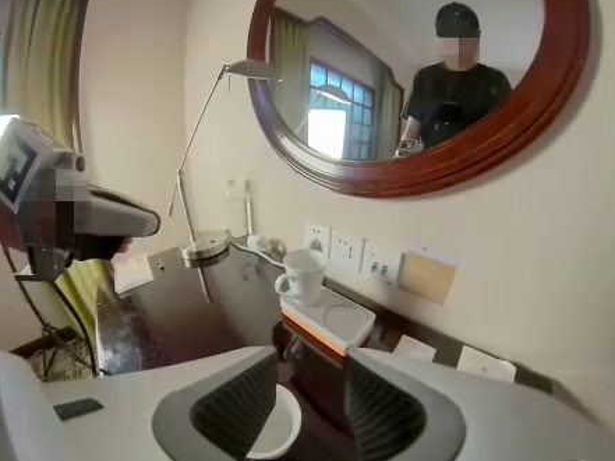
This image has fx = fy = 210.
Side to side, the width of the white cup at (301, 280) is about 7.3 cm.
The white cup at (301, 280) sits 37.5 cm from the camera.
